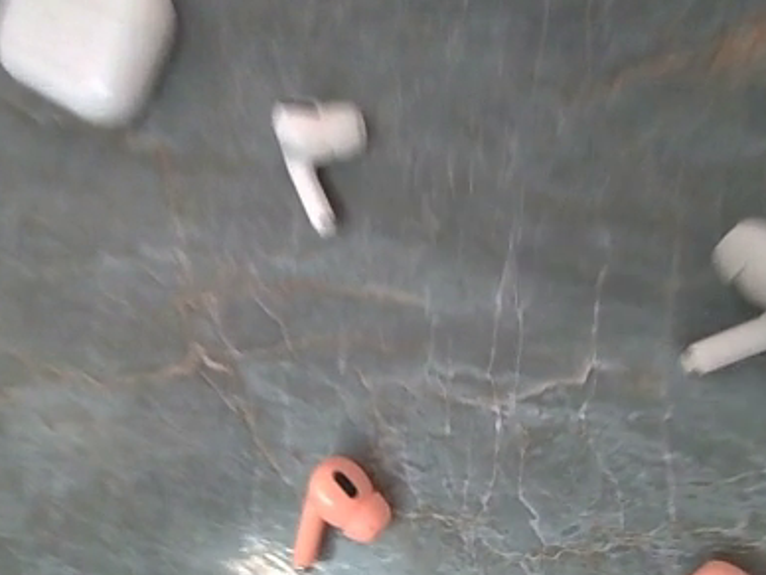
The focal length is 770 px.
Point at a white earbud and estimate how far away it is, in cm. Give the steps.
Pixel: (318, 133)
Endpoints: (291, 174), (362, 149)
Size in pixels = √((362 - 291)² + (174 - 149)²) = 75 px
Actual size ≈ 1.9 cm
Depth = focal length · actual size / size in pixels = 770 · 1.9 / 75 = 19.5 cm
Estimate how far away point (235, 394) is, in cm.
21.3
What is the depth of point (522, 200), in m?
0.18
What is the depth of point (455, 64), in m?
0.18
